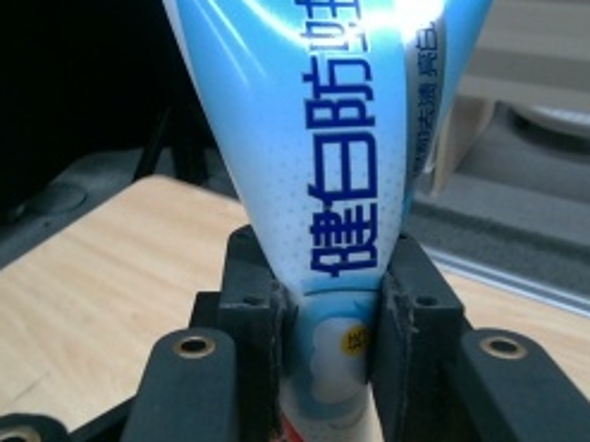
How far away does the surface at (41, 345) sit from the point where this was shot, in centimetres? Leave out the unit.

41.5

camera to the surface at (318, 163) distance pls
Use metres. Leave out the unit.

0.077

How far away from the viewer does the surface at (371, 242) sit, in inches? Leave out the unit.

3.2

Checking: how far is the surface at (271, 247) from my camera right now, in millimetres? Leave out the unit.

82

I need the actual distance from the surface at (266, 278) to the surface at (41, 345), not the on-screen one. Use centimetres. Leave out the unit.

40.1

